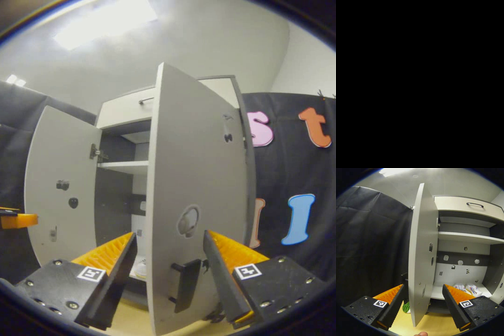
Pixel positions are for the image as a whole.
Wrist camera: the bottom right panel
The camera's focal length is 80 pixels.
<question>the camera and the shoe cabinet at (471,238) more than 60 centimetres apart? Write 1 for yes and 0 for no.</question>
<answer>0</answer>
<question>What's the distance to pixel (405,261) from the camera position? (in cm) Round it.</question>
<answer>104 centimetres</answer>
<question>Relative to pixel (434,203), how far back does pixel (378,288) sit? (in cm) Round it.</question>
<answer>35 centimetres</answer>
